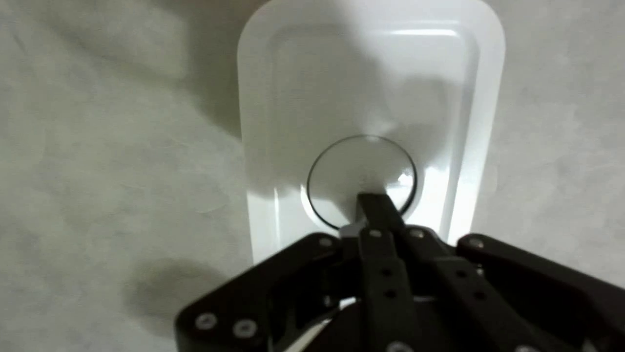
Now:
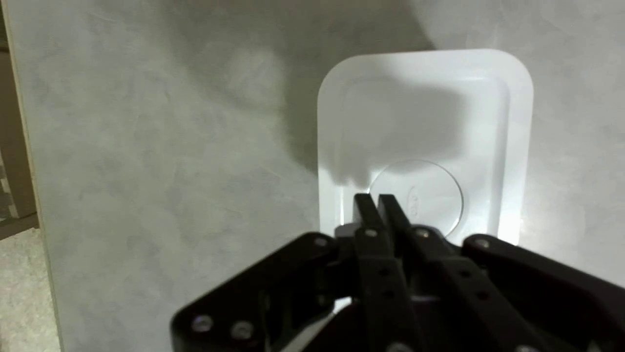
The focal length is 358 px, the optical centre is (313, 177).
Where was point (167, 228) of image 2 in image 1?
[45, 211]
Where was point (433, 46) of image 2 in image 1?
out of view
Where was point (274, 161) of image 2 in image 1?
[178, 127]
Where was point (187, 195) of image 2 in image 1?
[67, 171]
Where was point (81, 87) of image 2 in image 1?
out of view
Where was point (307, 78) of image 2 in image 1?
[213, 24]
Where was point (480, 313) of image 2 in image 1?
on the gripper
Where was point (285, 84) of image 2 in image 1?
[184, 30]
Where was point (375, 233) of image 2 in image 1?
on the gripper
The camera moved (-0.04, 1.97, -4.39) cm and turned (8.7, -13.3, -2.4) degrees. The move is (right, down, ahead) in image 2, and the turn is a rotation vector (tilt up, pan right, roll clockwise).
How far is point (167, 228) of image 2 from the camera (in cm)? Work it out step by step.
In image 1: (45, 211)
Lens distortion: small
With the camera's turn undone = (45, 211) rotated by (-8.7, 13.3, 2.4) degrees = (151, 251)
Disparity in y = 251 − 228 = 23 px
Pixels from centre = 251 − 177 = 74 px
Depth = (focal length × move down − pixels from centre × move ahead) ÷ disparity = (358 × 1.97 − 74 × (-4.39)) ÷ 23 = (705.26 − (-324.86)) ÷ 23 = 1030.12 ÷ 23 = 44.8 cm
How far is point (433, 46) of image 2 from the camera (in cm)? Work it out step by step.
In image 1: out of view, so can't triangulate
Depth by eye ≈ 32.6 cm
